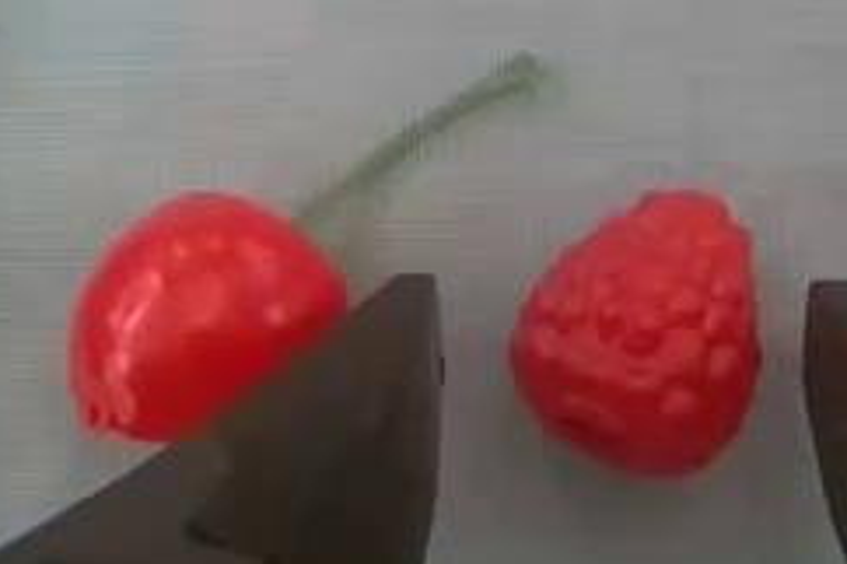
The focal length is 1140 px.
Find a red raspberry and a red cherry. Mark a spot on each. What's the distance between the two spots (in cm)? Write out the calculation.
Red raspberry: pixel (642, 334), depth ≈ 9.8 cm
Red cherry: pixel (201, 306), depth ≈ 9.9 cm
Gap across the image ≈ 3.8 cm
Depth gap = 9.9 - 9.8 = 0.1 cm
Total distance = sqrt(gap across the image^2 + depth gap^2) = sqrt(3.8^2 + 0.1^2) = 3.8 cm
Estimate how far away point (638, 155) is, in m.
0.120
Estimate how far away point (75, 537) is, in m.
0.061
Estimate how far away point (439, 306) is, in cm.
11.7
